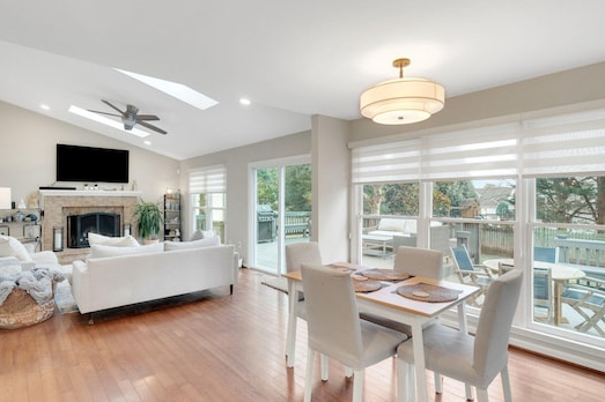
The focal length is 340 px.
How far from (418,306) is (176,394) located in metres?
1.78

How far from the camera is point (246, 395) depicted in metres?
2.38

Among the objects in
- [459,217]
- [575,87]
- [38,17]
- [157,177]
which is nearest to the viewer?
[38,17]

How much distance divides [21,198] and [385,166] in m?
7.47

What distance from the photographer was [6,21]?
2301 mm

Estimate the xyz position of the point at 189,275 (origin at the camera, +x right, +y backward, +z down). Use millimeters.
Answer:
(-1480, -4351, 971)

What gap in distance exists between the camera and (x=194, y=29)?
2357 millimetres

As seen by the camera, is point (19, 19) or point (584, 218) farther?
point (584, 218)

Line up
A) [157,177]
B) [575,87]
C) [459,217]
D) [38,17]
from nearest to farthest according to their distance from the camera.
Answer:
[38,17] → [575,87] → [459,217] → [157,177]

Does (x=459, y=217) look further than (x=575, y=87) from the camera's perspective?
Yes

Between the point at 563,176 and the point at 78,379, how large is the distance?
427 cm

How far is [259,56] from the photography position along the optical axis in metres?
2.76

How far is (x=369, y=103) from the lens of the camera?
228cm

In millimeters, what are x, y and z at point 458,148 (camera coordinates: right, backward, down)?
(1626, -3559, -550)

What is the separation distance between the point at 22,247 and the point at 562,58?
6.55m

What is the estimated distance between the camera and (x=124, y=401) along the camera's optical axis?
7.49 feet

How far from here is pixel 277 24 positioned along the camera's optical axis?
7.43 feet

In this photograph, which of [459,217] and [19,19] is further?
[459,217]

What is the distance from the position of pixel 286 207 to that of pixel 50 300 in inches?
139

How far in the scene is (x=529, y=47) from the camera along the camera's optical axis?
2.49 m

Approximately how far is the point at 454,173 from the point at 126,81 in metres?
4.36

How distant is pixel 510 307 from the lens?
194 centimetres

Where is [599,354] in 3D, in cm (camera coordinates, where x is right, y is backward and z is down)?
(239, -278, 123)
